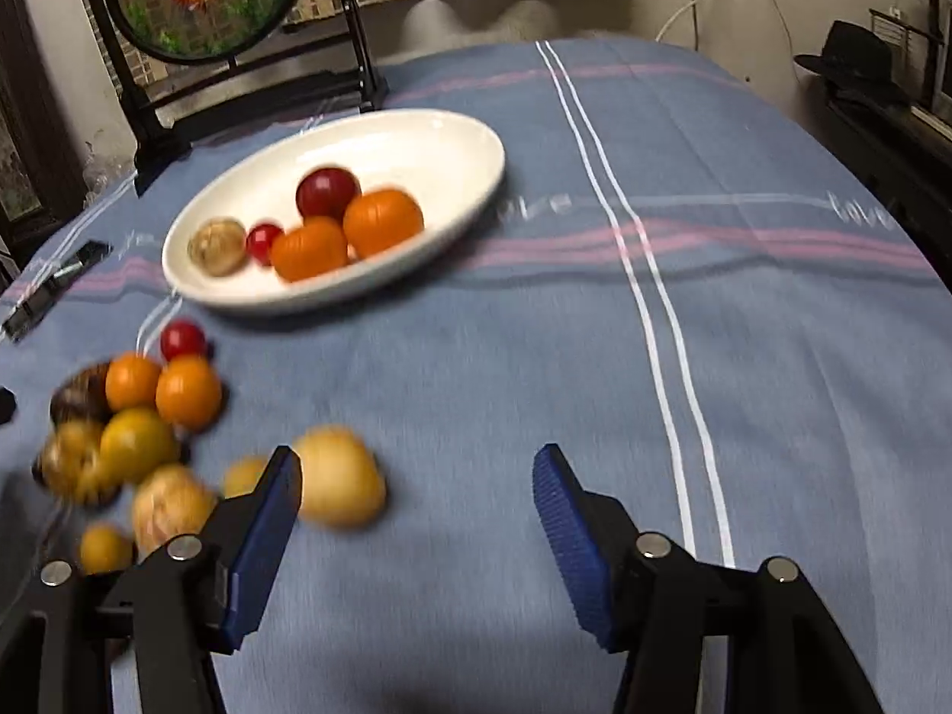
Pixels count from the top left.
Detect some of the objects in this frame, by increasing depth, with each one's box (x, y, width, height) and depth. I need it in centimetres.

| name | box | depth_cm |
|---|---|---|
| yellow fruit | [293, 426, 93, 102] | 15.0 |
| yellow fruit | [79, 523, 54, 51] | 15.5 |
| yellow fruit | [131, 465, 86, 92] | 15.6 |
| yellow fruit | [220, 455, 49, 44] | 16.3 |
| yellow fruit | [33, 420, 88, 85] | 17.8 |
| yellow fruit | [100, 408, 80, 76] | 18.2 |
| orange fruit | [156, 355, 68, 77] | 20.6 |
| orange fruit | [105, 352, 56, 61] | 21.8 |
| orange fruit | [269, 217, 80, 65] | 24.6 |
| orange fruit | [343, 188, 81, 71] | 24.7 |
| white oval plate | [162, 110, 343, 204] | 33.3 |

